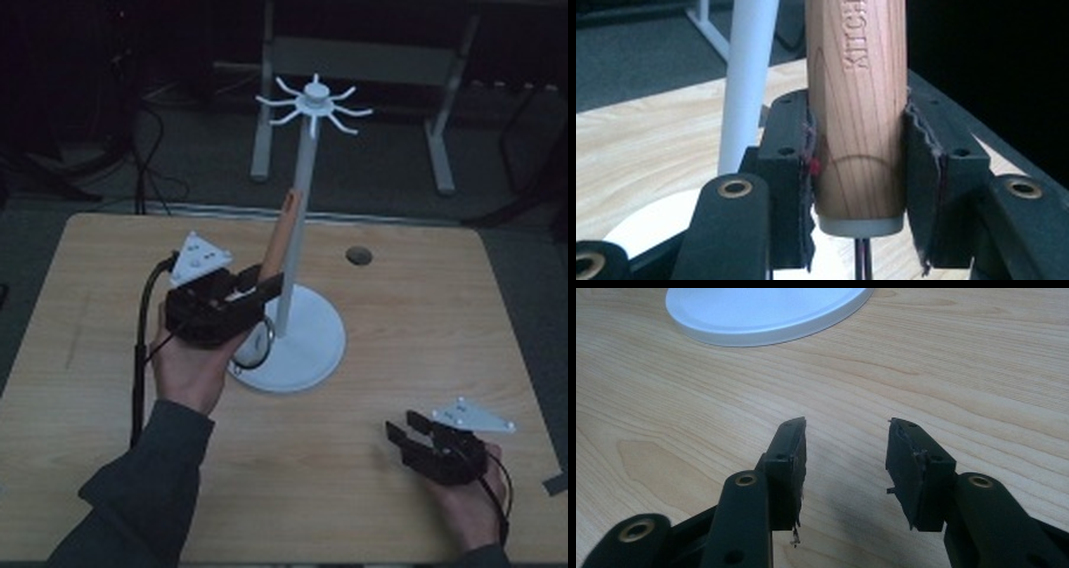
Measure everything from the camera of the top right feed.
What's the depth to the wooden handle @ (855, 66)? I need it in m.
0.093 m.
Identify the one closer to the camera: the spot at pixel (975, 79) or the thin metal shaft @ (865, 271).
The thin metal shaft @ (865, 271).
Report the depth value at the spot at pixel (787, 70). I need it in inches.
23.0 in.
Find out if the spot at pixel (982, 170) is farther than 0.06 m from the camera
Yes.
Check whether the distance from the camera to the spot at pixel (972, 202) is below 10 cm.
Yes.
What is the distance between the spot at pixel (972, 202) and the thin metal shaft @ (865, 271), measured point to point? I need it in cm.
3.3 cm.
